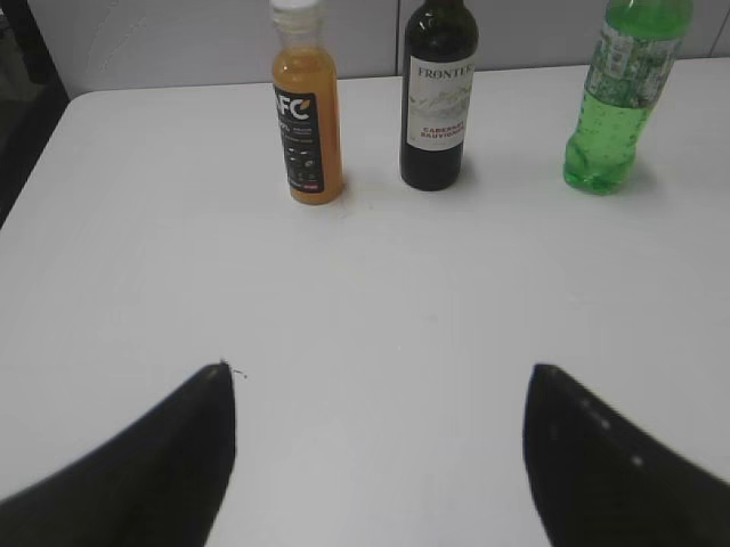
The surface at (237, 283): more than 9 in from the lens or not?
Yep
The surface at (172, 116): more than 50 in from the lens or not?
Nope
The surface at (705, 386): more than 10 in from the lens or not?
Yep
